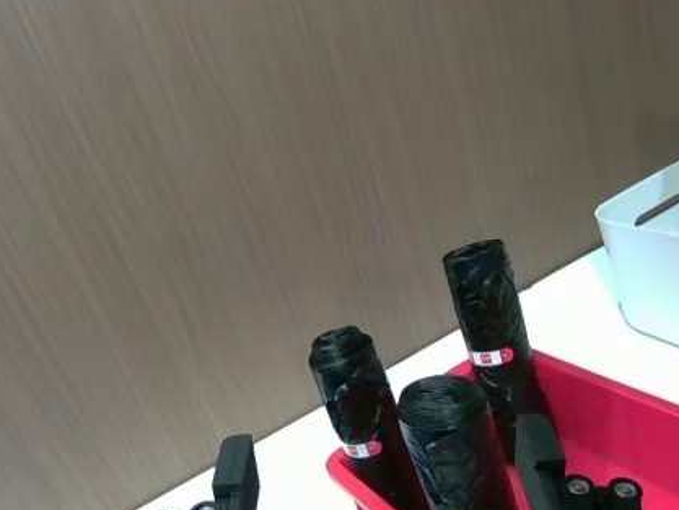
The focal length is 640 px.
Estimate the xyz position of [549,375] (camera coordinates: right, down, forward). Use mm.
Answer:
(151, 86, 458)

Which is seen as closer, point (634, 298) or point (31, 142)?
point (31, 142)

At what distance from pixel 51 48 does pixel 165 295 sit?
208 millimetres

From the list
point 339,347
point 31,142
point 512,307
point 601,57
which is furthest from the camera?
point 601,57

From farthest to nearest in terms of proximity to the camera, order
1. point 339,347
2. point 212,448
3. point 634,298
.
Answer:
point 212,448
point 634,298
point 339,347

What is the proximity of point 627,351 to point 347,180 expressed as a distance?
0.291 m

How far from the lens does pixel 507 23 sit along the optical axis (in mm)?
626

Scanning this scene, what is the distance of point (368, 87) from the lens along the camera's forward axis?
578 millimetres

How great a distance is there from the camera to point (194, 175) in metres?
0.529

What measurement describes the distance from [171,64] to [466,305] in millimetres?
293

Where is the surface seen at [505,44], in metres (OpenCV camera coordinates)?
(0.167, -0.211, 0.631)

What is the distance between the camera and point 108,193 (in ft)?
1.653

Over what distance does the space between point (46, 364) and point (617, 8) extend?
0.663 metres

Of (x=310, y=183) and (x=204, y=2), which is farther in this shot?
(x=310, y=183)

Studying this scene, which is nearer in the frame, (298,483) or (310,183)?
(298,483)

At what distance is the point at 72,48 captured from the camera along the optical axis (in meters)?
0.472

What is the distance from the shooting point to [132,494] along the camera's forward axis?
1.845ft

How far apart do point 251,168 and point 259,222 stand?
0.047 metres

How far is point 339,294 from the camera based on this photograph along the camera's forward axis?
611mm

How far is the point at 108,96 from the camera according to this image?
0.489 metres

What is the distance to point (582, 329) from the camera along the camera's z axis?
1.988ft

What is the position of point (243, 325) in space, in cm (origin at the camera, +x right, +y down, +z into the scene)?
(-8.5, 6.2, 57.5)

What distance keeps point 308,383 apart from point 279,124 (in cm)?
24.4
